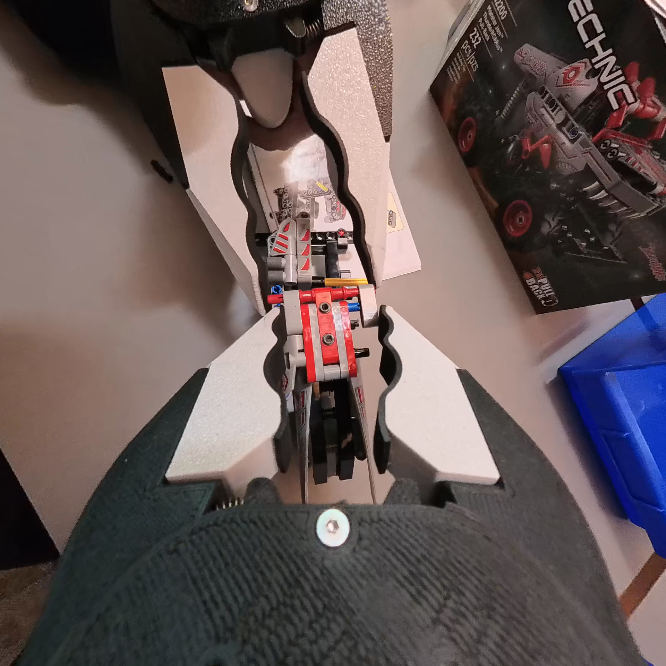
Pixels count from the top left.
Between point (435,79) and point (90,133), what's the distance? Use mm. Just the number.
308
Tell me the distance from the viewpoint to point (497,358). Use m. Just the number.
0.279
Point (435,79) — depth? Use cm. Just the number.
28.0
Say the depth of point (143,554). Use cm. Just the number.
4.9
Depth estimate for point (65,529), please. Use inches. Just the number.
6.8
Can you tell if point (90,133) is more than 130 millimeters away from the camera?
yes
